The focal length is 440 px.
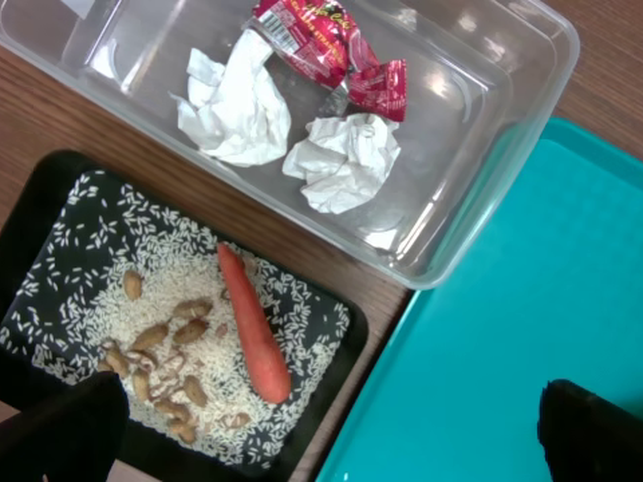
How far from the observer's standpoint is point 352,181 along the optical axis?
315 millimetres

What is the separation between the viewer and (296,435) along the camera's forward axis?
1.181 ft

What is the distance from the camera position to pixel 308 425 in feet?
1.179

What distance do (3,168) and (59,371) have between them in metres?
0.169

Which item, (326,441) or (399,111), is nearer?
(399,111)

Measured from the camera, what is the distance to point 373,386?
1.175ft

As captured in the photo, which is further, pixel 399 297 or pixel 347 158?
pixel 399 297

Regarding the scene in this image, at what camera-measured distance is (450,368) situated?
36.1 centimetres

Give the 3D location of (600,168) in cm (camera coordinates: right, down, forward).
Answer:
(23.5, -6.1, 35.5)

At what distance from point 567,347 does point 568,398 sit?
32.6 centimetres

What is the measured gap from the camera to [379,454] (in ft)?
1.192

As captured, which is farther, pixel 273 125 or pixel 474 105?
pixel 474 105

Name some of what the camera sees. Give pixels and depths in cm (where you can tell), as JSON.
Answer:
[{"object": "red wrapper", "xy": [327, 39], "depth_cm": 32.0}, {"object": "carrot", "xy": [252, 328], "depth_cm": 33.1}, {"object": "clear tub", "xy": [93, 54]}]

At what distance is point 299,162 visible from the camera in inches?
13.13

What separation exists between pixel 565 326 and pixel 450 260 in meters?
0.179

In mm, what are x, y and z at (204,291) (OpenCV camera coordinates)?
(-94, 40, 353)

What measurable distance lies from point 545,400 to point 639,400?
1.208 ft

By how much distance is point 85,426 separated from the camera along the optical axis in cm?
8.2
